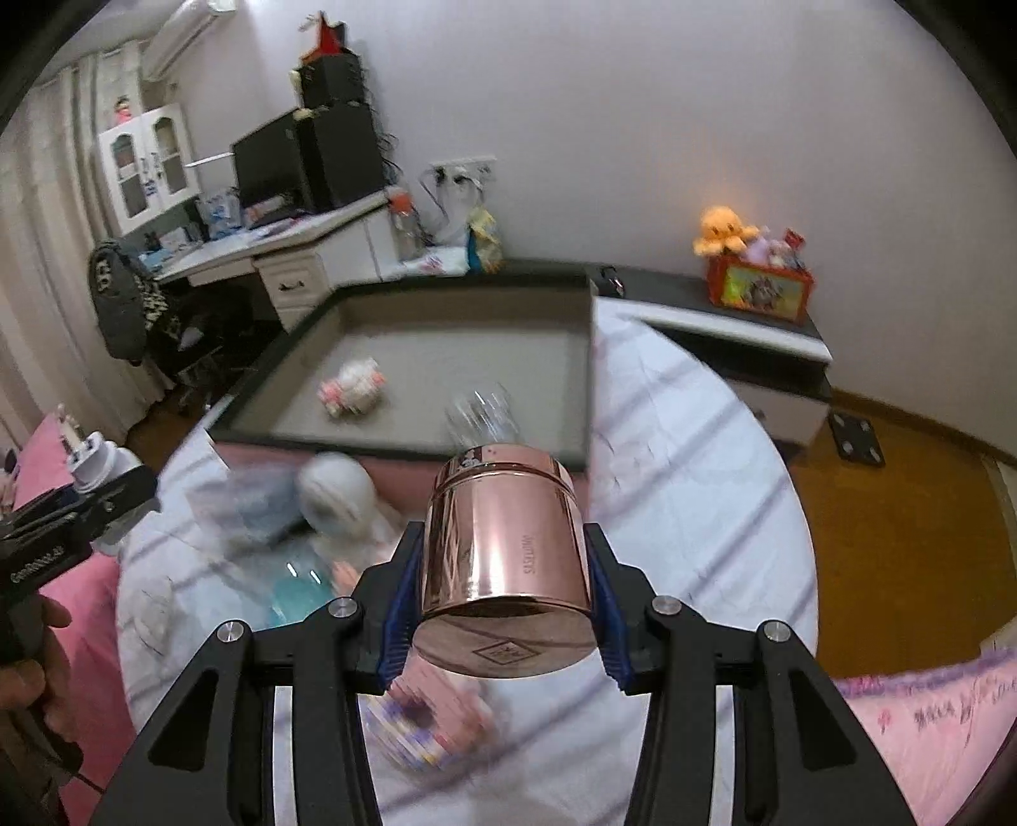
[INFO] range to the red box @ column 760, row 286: 89.4 centimetres.
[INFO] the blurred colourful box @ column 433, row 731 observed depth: 13.2 centimetres.
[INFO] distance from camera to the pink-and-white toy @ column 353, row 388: 29.3 centimetres.
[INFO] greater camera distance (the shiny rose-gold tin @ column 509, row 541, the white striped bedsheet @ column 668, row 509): The white striped bedsheet.
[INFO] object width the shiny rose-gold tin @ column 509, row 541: 4.0 centimetres.
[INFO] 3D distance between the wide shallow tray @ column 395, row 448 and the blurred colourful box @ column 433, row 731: 14.2 centimetres.
